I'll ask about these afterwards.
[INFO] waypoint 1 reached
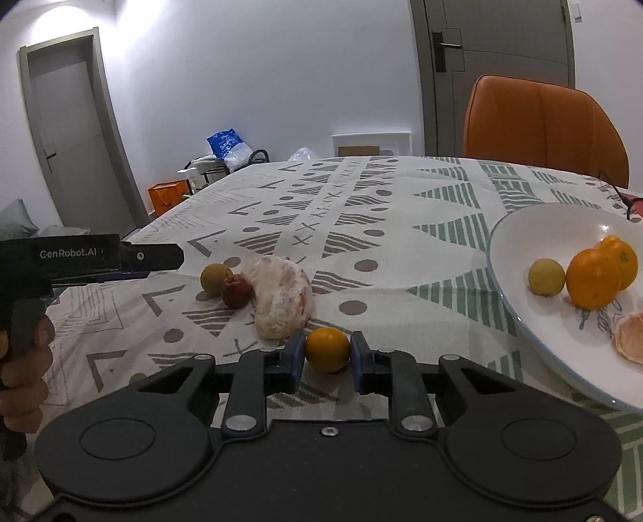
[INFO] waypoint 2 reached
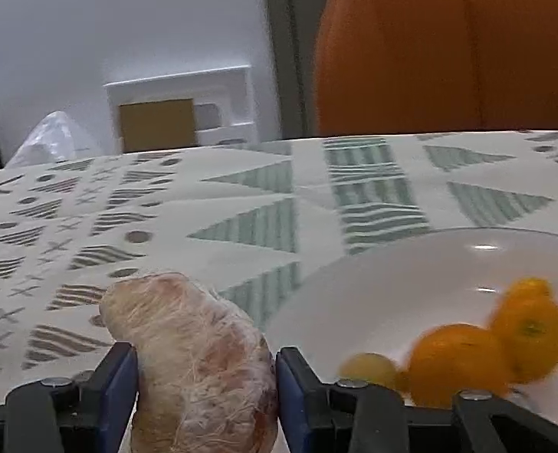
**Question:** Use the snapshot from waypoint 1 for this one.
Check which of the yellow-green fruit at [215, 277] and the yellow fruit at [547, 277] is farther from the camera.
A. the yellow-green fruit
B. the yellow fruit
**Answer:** A. the yellow-green fruit

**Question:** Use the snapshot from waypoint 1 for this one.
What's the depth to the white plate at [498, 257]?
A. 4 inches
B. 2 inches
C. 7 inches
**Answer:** C. 7 inches

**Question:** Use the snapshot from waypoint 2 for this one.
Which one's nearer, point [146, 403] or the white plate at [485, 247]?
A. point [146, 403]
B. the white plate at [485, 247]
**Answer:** A. point [146, 403]

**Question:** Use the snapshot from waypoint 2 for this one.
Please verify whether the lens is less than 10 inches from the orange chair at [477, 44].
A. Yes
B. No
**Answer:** B. No

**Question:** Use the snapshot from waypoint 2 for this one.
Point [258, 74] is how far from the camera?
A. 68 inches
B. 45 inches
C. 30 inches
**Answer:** A. 68 inches

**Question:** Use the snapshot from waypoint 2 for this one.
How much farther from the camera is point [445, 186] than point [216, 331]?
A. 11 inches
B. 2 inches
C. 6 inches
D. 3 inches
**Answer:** A. 11 inches

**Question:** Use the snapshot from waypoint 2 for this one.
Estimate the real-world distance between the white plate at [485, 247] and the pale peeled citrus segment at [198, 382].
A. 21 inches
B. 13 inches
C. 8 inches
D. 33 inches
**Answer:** C. 8 inches

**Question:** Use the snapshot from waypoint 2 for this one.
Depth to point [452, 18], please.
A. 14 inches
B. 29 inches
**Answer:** B. 29 inches

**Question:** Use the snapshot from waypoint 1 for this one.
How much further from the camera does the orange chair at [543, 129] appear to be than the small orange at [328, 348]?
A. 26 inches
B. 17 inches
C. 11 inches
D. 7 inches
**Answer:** B. 17 inches

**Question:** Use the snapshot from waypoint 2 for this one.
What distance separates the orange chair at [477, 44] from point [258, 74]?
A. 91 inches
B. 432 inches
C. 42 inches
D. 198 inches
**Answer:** C. 42 inches

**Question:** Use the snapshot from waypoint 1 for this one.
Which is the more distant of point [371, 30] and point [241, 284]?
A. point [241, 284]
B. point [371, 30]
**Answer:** B. point [371, 30]

